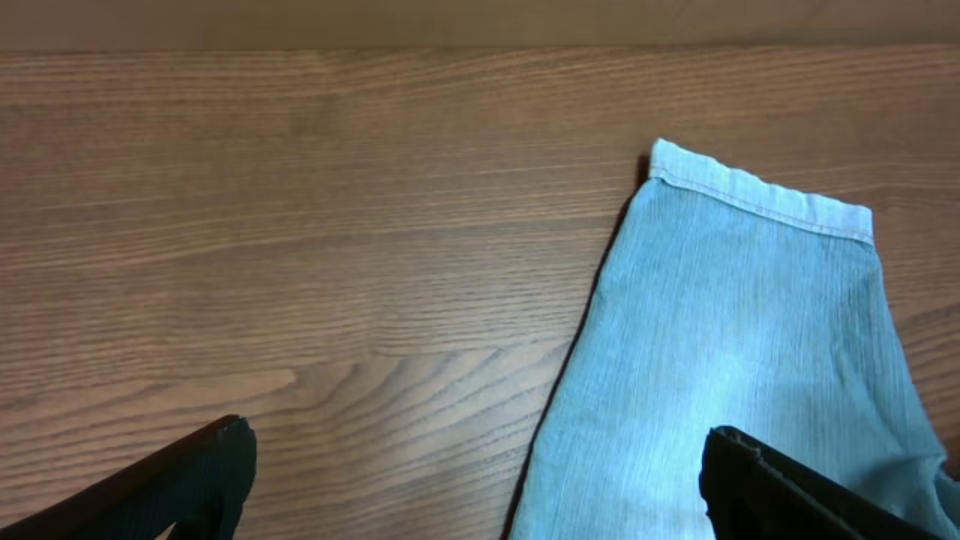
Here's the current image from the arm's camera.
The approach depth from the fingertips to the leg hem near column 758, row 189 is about 31.2 cm.
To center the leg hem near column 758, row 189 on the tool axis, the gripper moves 22.4 cm right and 4.1 cm down.
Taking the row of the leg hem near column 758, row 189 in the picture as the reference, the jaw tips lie below it.
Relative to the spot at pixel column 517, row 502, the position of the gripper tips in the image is higher.
